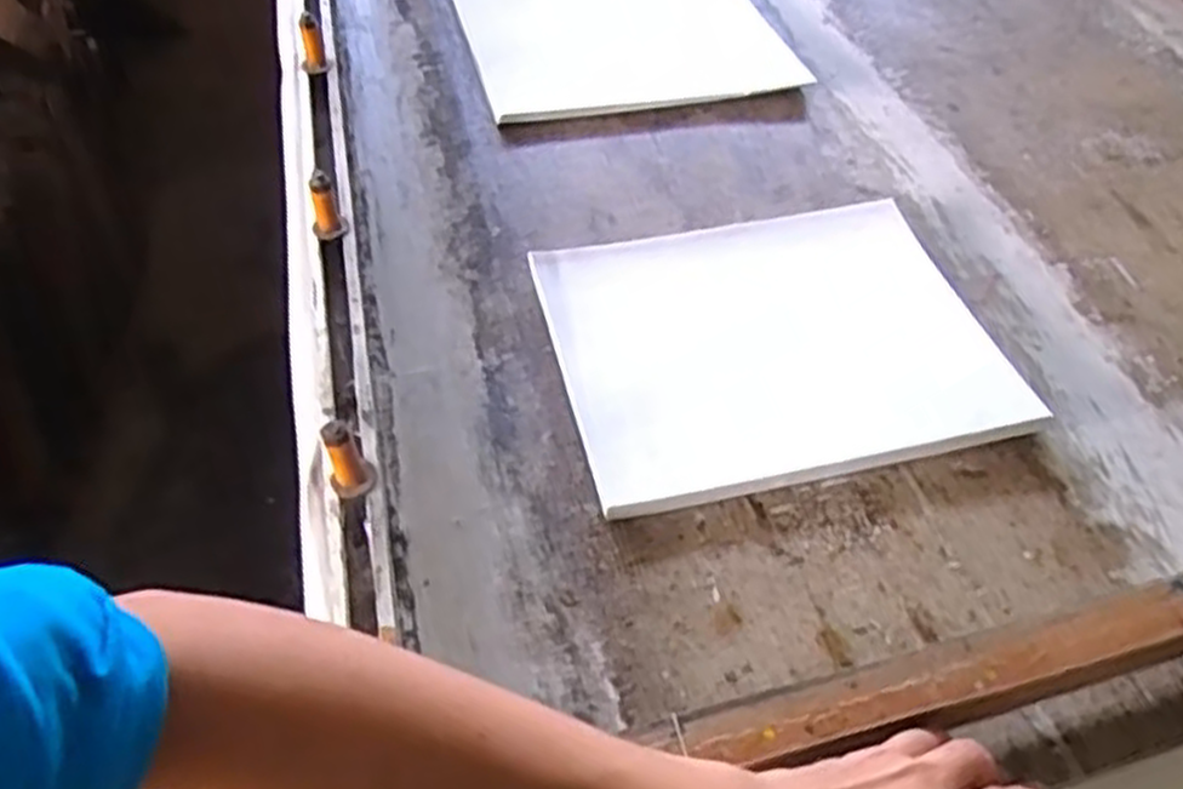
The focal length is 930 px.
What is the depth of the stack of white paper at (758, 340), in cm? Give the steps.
Endpoints: (566, 396), (973, 314)
Actual size ≈ 26.4 cm
Size in pixels = sqrt((973 - 566)^2 + (396 - 314)^2) = 415 px
Distance = focal length * actual size / size in pixels = 930 * 26.4 / 415 = 59.2 cm
